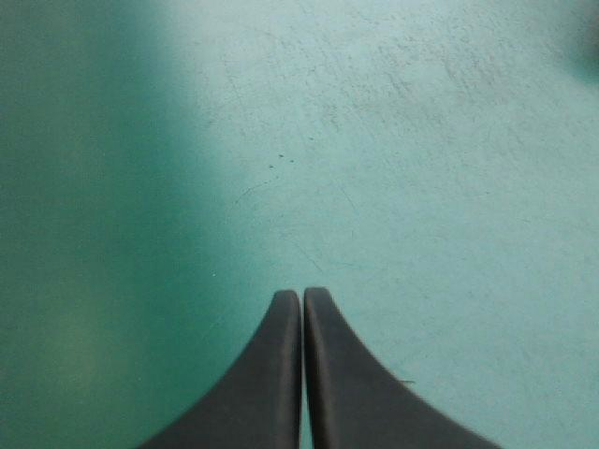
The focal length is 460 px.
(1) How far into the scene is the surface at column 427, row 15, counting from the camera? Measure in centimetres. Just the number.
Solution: 48.1
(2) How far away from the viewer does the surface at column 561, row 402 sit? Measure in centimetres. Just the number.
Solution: 23.1
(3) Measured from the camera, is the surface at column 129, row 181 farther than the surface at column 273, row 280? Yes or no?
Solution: Yes
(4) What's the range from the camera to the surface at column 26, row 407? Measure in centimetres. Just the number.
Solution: 25.2
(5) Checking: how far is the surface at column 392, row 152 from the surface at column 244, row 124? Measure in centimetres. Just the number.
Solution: 12.6
